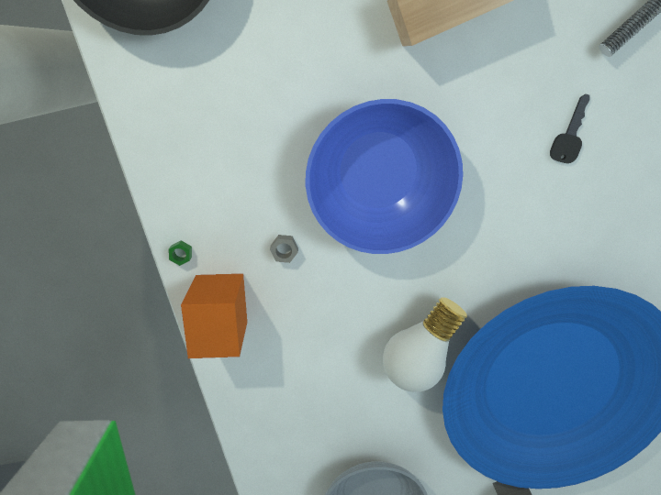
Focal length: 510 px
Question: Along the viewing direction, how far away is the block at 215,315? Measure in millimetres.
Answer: 367

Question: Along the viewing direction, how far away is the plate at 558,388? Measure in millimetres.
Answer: 464

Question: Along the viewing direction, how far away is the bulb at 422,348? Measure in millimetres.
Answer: 398

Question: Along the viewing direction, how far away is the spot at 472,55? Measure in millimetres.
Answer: 361

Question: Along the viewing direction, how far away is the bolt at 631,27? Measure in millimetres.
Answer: 345

